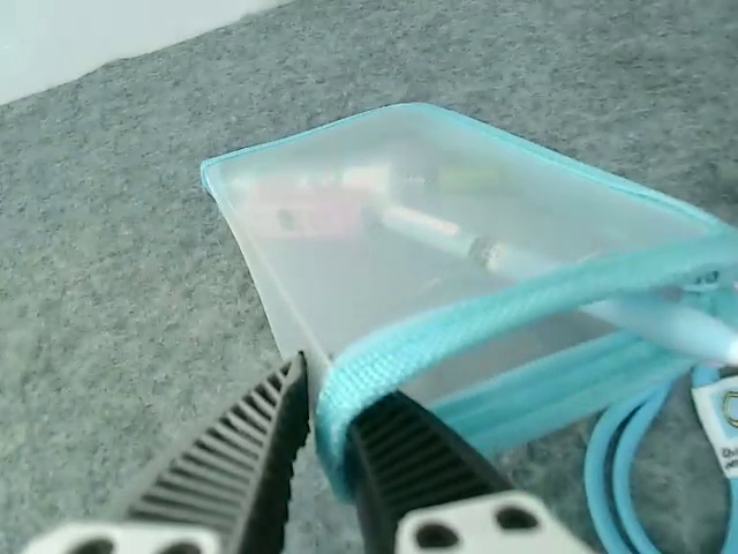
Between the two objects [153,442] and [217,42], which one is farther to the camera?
[217,42]

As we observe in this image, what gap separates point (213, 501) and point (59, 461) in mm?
171

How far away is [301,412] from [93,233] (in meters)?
0.22

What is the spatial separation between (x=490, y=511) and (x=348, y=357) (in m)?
0.04

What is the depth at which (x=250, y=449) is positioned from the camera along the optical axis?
0.09 metres

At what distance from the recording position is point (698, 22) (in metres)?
0.26

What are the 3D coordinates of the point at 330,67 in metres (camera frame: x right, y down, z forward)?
(-0.022, -0.125, 0.310)

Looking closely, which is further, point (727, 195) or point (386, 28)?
point (386, 28)

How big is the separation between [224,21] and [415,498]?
0.37m

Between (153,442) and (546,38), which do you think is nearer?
(153,442)

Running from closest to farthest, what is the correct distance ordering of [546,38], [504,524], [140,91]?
[504,524]
[546,38]
[140,91]

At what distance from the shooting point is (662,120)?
23.7 cm

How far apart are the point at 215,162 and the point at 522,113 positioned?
0.16 metres

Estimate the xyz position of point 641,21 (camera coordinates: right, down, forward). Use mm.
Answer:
(144, -135, 274)

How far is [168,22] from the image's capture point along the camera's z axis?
355 mm

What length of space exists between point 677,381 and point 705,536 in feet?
0.16

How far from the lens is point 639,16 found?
0.28m

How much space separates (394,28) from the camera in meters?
0.32

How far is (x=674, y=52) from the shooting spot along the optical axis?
25.7 centimetres

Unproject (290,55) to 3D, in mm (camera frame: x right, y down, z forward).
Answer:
(-48, -139, 326)

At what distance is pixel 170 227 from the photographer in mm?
269

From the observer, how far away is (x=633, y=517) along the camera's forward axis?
6.28 inches

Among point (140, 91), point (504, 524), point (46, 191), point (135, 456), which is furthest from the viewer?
point (140, 91)
